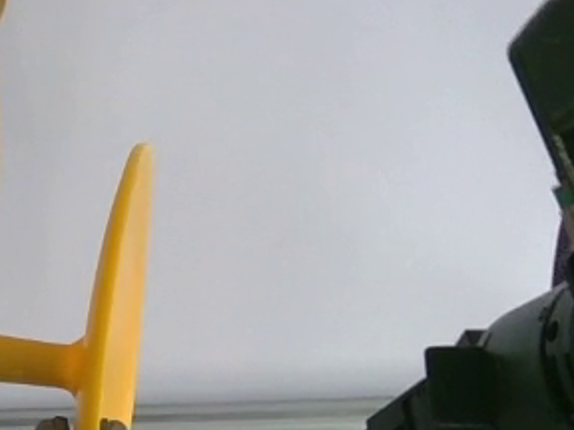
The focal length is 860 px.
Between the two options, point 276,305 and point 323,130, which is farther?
point 276,305

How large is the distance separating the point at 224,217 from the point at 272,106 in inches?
3.87

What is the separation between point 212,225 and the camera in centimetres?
67.4

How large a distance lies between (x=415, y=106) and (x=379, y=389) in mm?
297

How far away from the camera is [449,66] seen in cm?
62.7

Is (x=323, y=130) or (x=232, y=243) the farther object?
(x=232, y=243)

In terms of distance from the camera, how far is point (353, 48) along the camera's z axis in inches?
23.86

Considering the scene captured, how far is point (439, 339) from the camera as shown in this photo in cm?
79.3

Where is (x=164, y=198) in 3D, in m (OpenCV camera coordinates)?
(-0.093, -0.013, 0.651)

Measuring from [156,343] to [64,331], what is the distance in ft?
0.266

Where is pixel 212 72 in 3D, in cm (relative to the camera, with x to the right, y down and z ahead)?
(-5.2, -9.5, 59.7)

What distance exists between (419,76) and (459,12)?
47mm

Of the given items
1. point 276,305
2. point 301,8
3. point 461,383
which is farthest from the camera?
point 276,305

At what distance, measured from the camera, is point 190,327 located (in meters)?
0.736

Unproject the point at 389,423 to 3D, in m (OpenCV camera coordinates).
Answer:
(0.040, 0.083, 0.352)

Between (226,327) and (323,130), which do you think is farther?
(226,327)

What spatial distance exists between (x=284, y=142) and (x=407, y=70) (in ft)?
0.308

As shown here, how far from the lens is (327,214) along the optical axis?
68.6cm

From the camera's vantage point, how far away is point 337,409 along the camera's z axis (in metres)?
0.814

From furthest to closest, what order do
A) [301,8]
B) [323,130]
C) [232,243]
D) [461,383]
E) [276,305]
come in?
[276,305] > [232,243] > [323,130] > [301,8] > [461,383]

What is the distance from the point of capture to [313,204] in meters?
0.678

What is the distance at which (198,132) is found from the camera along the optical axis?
24.53 inches

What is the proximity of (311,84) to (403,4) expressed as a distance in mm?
75
